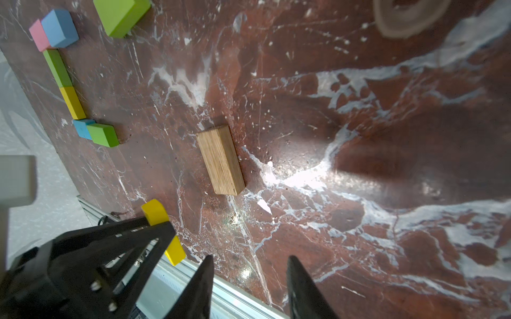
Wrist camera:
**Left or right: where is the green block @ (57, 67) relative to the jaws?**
Left, as far as I can tell.

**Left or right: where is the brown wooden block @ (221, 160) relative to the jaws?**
Left, as far as I can tell.

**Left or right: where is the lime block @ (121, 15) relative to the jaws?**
Left, as far as I can tell.

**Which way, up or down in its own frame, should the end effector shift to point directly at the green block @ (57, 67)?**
Shift up.

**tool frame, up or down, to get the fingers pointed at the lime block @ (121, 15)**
In the end effector's frame, pointing straight at the lime block @ (121, 15) requires the gripper to move up.

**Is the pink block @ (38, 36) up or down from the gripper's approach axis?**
In the tool frame, pointing straight at the pink block @ (38, 36) requires the gripper to move up.

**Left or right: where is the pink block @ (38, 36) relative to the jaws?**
Left, as far as I can tell.

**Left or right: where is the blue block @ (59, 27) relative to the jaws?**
Left, as far as I can tell.

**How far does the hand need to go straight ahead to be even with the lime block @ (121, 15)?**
0.130 meters or so.

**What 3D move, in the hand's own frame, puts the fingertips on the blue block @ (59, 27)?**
It's 0.239 meters left, 0.127 meters up and 0.203 meters forward.

